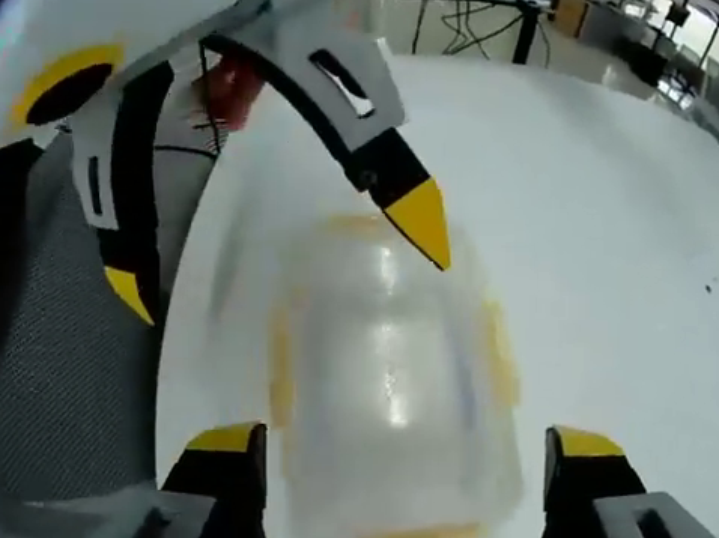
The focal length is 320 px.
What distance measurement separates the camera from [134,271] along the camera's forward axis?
119mm

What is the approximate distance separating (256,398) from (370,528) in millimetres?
120

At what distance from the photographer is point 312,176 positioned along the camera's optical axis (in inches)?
12.43

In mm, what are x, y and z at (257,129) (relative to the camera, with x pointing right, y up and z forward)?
(-137, 183, 377)

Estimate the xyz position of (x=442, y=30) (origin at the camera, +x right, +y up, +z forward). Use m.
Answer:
(0.276, 0.905, 0.921)

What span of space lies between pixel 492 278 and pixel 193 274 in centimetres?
26.4

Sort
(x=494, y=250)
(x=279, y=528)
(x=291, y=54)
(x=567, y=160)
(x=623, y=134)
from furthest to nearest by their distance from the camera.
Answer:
(x=623, y=134) → (x=567, y=160) → (x=494, y=250) → (x=279, y=528) → (x=291, y=54)

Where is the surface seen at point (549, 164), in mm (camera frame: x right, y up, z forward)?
(217, 127, 310)

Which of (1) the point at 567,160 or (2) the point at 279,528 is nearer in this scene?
(2) the point at 279,528

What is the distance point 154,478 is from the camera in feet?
0.611

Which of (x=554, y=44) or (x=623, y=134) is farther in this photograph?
(x=554, y=44)

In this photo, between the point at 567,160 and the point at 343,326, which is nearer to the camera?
the point at 343,326

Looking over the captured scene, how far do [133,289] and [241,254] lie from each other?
0.151 metres

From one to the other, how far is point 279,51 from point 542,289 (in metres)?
0.248

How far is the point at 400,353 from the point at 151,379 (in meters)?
0.227

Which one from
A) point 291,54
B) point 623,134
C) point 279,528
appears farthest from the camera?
point 623,134

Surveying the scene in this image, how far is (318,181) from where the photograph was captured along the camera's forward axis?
0.311 meters

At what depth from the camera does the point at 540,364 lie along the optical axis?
0.657 feet

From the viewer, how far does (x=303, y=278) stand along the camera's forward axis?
0.836 ft

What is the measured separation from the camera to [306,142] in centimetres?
34.9

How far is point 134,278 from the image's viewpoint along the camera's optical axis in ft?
0.395

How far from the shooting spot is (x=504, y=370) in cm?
20.2

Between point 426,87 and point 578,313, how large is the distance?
0.368 m
